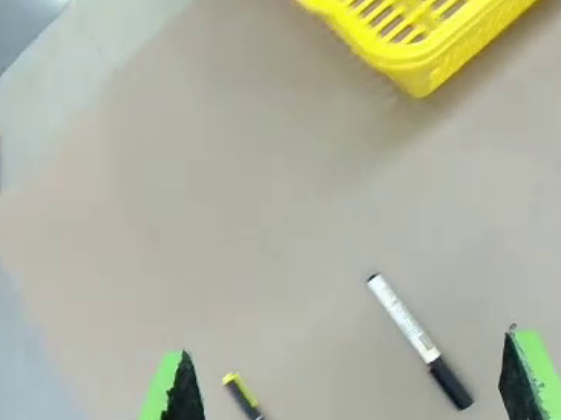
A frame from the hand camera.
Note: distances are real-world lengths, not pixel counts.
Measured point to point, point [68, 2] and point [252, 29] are 149.9cm apart.
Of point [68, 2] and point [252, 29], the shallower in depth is point [252, 29].
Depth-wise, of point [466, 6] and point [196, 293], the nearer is point [466, 6].
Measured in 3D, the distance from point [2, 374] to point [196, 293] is 144.3cm.
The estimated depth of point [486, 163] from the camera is 44.7cm.
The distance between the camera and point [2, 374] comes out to 159.4cm.
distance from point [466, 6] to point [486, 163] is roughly 20.0cm
